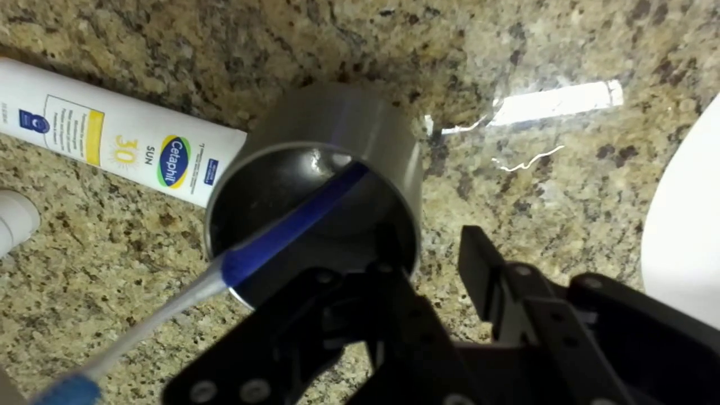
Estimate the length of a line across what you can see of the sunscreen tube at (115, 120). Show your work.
Real span ≈ 4.7 cm
Opposite edges: (101, 168), (123, 95)
Span in pixels = √((123 − 101)² + (168 − 95)²) = 76 px
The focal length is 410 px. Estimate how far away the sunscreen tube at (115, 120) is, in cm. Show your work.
Depth = focal length × real span ÷ span in pixels = 410 × 4.7 ÷ 76 = 25.4 cm
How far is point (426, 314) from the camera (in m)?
0.10
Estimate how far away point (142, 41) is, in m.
0.23
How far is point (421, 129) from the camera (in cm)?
23.6
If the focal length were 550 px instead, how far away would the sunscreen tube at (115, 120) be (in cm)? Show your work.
Depth = focal length × real span ÷ span in pixels = 550 × 4.7 ÷ 76 = 34.0 cm
